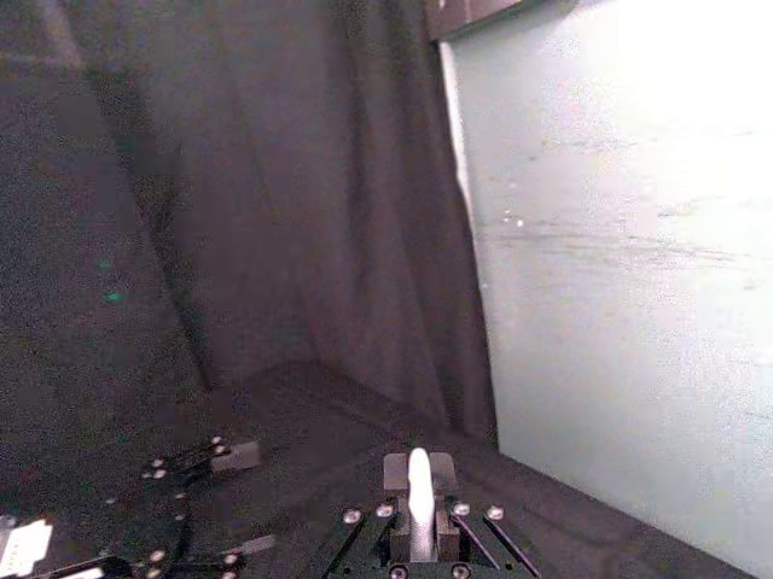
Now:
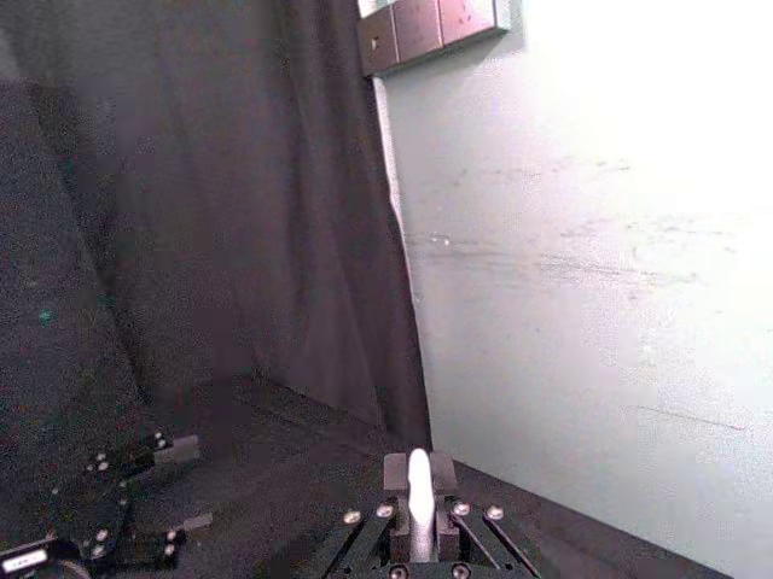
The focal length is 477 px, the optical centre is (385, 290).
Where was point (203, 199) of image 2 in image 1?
[261, 180]
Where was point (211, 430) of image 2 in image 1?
[270, 420]
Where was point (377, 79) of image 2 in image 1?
[444, 43]
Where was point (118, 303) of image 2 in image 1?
[179, 287]
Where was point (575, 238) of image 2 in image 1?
[676, 217]
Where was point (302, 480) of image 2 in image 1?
[363, 483]
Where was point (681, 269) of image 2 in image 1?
out of view
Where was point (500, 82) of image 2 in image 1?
[589, 38]
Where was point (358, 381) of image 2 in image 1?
[420, 371]
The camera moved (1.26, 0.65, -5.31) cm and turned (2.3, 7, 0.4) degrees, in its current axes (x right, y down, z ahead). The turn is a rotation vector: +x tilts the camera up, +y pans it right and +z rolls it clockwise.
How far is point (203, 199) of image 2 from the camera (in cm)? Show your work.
In image 1: (261, 180)
Lens distortion: small
Without the rotation = (261, 180) rotated by (-2.3, -7, -0.4) degrees = (197, 197)
Shift in x = 197 − 203 = -6 px, too small to triangulate
Depth by eye ≈ 77.5 cm
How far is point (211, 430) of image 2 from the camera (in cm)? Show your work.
In image 1: (270, 420)
Lens distortion: small
Without the rotation = (270, 420) rotated by (-2.3, -7, -0.4) degrees = (205, 447)
Shift in y = 447 − 430 = 17 px
Pixels from centre = 447 − 290 = 157 px
Depth = (focal length × move down − pixels from centre × move ahead) ÷ shift = (477 × 0.65 − 157 × (-5.31)) ÷ 17 = (310.05 − (-833.67)) ÷ 17 = 1143.72 ÷ 17 = 67.3 cm
